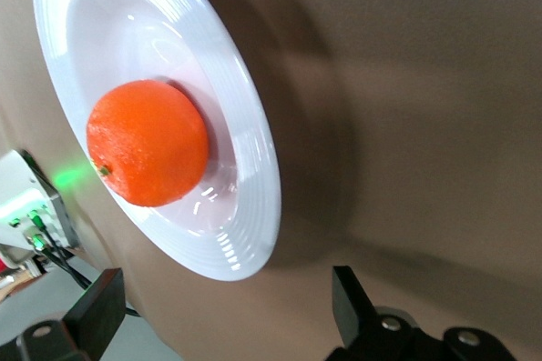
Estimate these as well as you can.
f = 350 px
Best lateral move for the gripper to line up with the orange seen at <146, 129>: left.
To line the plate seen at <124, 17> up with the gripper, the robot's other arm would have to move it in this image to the right.
